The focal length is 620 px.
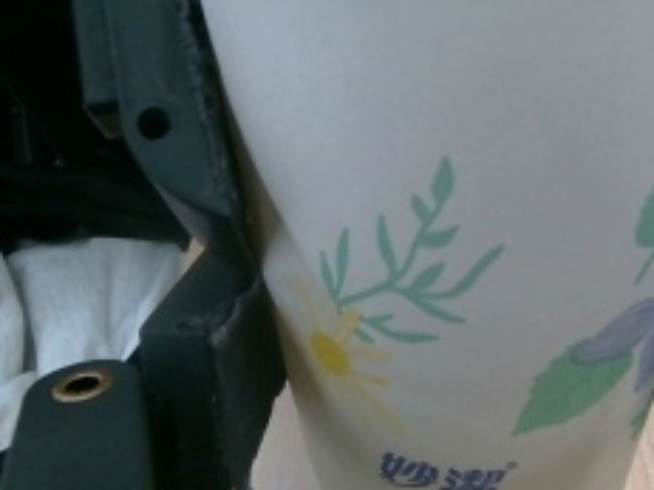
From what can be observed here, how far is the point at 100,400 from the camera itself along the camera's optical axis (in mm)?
68

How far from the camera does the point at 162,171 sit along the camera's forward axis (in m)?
0.079

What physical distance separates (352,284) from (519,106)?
26mm

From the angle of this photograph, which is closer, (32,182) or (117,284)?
(32,182)

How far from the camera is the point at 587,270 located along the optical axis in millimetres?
58

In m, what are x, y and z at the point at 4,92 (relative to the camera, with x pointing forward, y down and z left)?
(0.274, -0.064, 0.133)

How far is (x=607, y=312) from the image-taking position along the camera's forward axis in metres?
0.062

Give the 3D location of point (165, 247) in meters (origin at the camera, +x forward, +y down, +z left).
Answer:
(0.333, 0.001, 0.082)

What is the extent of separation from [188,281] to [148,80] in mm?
26

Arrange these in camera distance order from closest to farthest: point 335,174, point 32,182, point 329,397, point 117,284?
1. point 335,174
2. point 329,397
3. point 32,182
4. point 117,284

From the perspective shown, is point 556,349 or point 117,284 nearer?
point 556,349

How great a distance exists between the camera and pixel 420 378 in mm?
68

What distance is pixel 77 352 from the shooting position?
286 mm

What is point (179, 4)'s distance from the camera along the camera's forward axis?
0.082 m

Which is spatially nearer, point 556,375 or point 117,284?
point 556,375

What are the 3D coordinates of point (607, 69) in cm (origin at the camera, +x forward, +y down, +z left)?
(4.6, -1.4, -2.2)

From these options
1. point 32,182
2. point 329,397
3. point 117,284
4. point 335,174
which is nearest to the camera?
point 335,174

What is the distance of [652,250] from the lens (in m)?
0.058

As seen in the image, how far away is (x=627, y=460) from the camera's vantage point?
0.277ft

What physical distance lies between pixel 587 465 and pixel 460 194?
4.7 cm

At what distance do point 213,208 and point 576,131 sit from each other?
38 mm

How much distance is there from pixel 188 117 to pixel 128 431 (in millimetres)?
38
